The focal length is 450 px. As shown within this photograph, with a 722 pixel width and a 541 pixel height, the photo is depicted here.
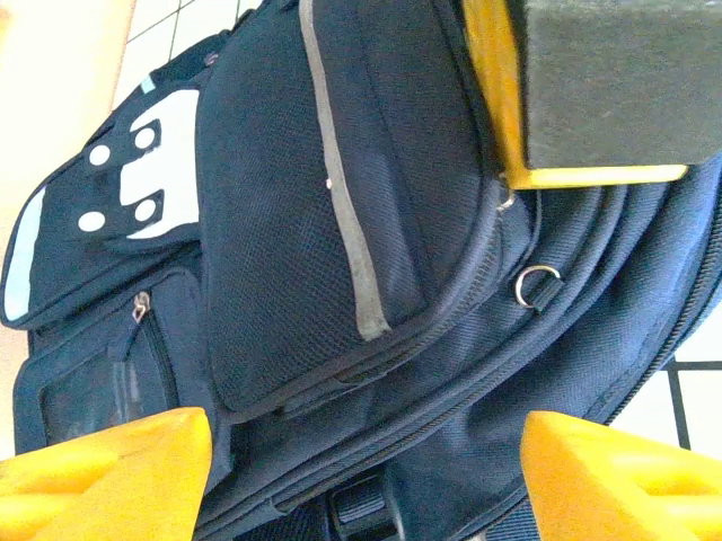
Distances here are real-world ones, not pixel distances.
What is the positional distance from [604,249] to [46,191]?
1.065 ft

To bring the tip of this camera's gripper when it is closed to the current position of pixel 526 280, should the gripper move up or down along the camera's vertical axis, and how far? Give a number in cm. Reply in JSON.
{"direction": "up", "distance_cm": 3.2}

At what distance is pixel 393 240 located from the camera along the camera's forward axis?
0.127 m

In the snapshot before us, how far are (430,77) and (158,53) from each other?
0.478 m

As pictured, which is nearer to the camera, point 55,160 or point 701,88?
point 701,88

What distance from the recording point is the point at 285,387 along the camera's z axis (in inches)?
5.70

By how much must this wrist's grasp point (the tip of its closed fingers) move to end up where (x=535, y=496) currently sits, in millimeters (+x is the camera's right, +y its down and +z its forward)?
(34, 11, -5)

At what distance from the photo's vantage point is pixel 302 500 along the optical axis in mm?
176

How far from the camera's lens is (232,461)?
7.11 inches

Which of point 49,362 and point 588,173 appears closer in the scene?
point 588,173

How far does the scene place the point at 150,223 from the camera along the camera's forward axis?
24.9 centimetres

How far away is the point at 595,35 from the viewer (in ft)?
0.199

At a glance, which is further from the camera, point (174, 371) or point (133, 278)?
point (133, 278)

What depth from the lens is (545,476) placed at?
8.5 centimetres

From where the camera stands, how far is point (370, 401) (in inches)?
5.75

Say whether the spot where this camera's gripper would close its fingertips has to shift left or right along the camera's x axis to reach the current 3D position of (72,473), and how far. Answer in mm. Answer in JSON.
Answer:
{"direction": "left", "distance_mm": 47}

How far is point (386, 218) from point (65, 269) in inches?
8.98

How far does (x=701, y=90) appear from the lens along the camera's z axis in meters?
0.068

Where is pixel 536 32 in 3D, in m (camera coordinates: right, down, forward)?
(0.024, -0.033, 0.061)

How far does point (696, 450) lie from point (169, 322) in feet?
0.782

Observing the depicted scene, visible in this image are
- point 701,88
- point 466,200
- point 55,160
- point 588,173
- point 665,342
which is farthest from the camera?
point 55,160

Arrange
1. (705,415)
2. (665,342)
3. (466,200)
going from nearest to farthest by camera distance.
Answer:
(466,200) → (665,342) → (705,415)

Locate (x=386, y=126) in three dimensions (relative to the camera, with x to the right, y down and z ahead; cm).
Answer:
(0.8, -4.5, 13.7)

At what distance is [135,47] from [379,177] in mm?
535

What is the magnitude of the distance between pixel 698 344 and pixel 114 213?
30.3cm

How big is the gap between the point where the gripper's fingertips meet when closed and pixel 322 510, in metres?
0.109

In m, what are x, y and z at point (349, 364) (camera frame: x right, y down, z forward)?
(-0.003, 0.027, 0.131)
